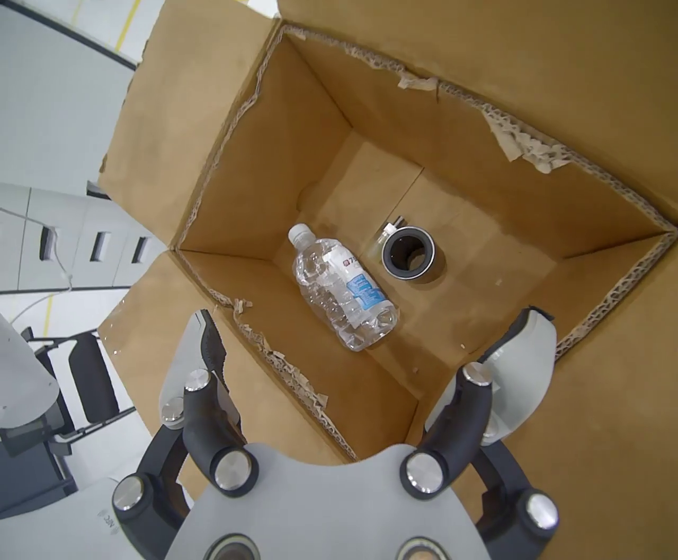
<question>Tell me the distance from the viewpoint to pixel [338, 378]. Report lengths in meters.</question>
<answer>0.245</answer>
<question>Ranking pixel [535, 496] and pixel [511, 60] by distance from the camera, which comes out farther?</question>
<answer>pixel [511, 60]</answer>
<question>checking depth order, pixel [442, 384] or pixel [176, 405] nearer the camera?</question>
<answer>pixel [176, 405]</answer>
<question>Where along the depth axis is pixel [368, 249], counting from the camera, in meters?</question>
<answer>0.337</answer>
<question>Can you estimate how far pixel [176, 405] is from pixel [368, 249], in meters?</question>
<answer>0.286</answer>
